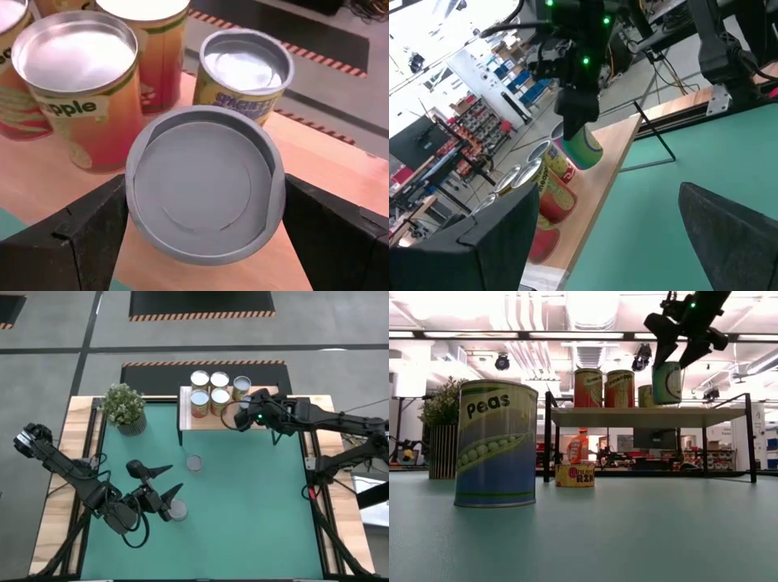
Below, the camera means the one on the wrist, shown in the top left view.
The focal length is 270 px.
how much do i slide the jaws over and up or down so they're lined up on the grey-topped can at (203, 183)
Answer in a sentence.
Move 0.3 centimeters to the left and 0.2 centimeters up to align with the grey-topped can at (203, 183).
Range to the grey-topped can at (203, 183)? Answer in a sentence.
I'd say 11.1 centimeters.
